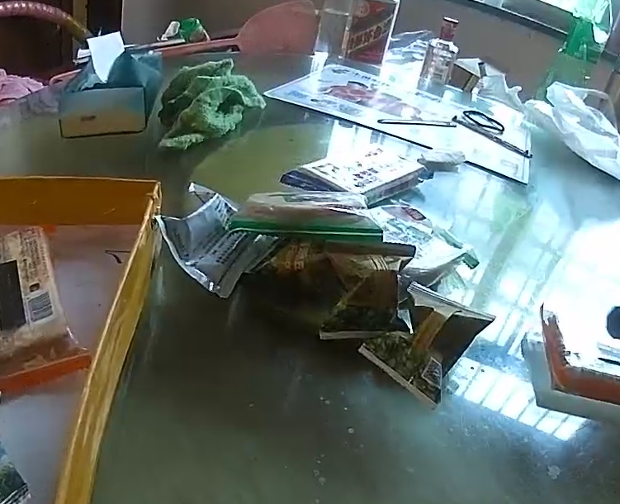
[request] I'm trying to tell which is farther from the camera, the surface at x=479, y=305 or the surface at x=196, y=415. Answer in a sentence.
[reply] Between the surface at x=479, y=305 and the surface at x=196, y=415, the greater distance from the camera belongs to the surface at x=479, y=305.
[request] The surface at x=521, y=501 or the surface at x=177, y=130, farther from camera? Answer in a sentence.
[reply] Of the surface at x=521, y=501 and the surface at x=177, y=130, the one farther from the camera is the surface at x=177, y=130.
[request] The surface at x=391, y=387 is how far from the camera? Report lengths in centimetres. Answer in a sentence.
[reply] The depth of the surface at x=391, y=387 is 29.5 cm.
[request] I need the actual distance from the surface at x=391, y=387 to the surface at x=479, y=305, not the on-screen one. Report lengths in centimetres. Answer in a sentence.
[reply] The distance of the surface at x=391, y=387 from the surface at x=479, y=305 is about 10.0 cm.
[request] i need the depth for the surface at x=358, y=490
Report lengths in centimetres. Answer in a sentence.
[reply] The camera is separated from the surface at x=358, y=490 by 23.8 cm.
